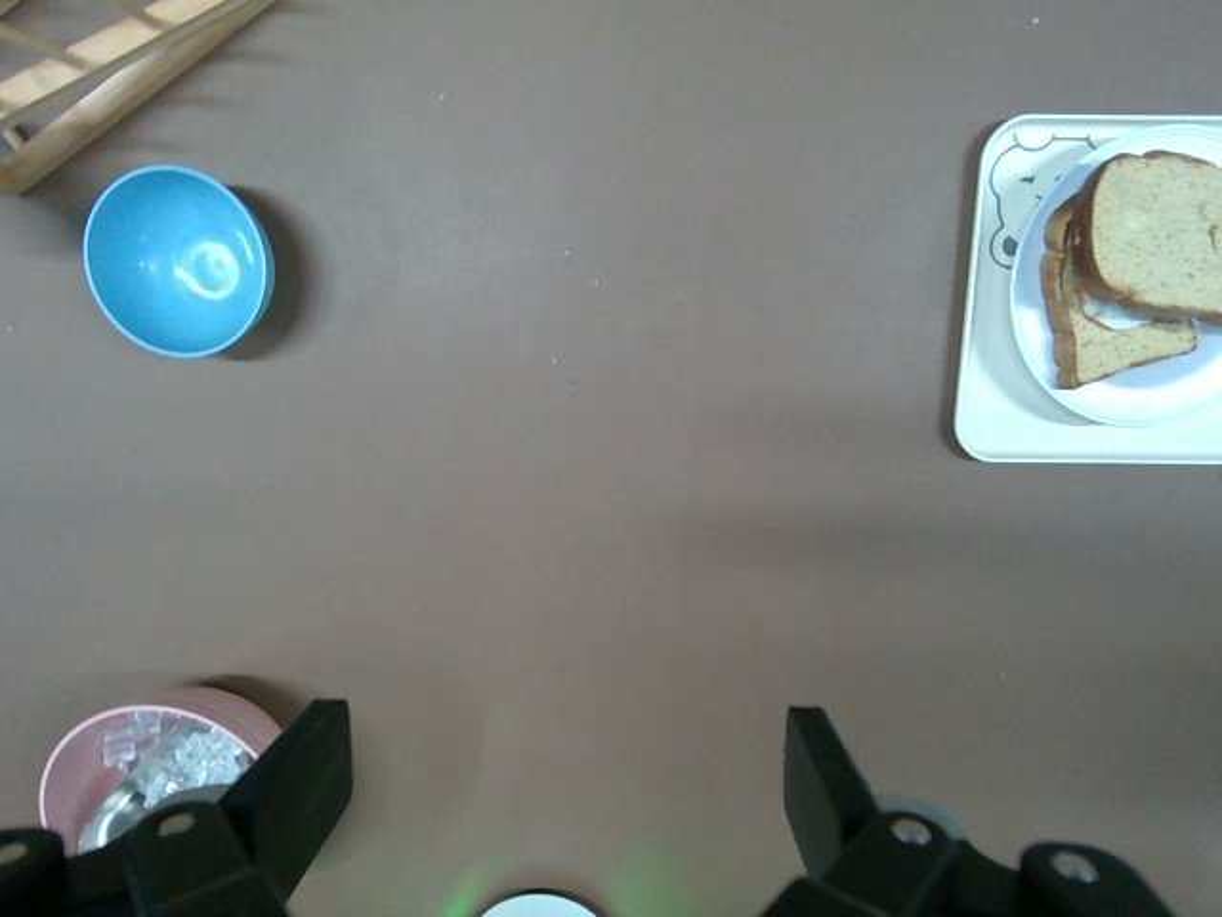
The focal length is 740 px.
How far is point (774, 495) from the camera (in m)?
0.624
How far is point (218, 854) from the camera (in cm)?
9.7
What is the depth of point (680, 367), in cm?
60.4
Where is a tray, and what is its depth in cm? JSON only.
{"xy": [1007, 421], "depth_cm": 60.8}
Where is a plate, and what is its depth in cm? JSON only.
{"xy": [1142, 396], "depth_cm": 60.3}
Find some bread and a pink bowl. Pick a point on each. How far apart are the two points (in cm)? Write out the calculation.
Bread: pixel (1148, 218), depth ≈ 50.4 cm
Pink bowl: pixel (79, 782), depth ≈ 62.4 cm
Offset across the image ≈ 93.2 cm
Depth offset = 62.4 - 50.4 = 12.0 cm
Total distance = sqrt(offset across the image^2 + depth offset^2) = sqrt(93.2^2 + 12.0^2) = 94.0 cm
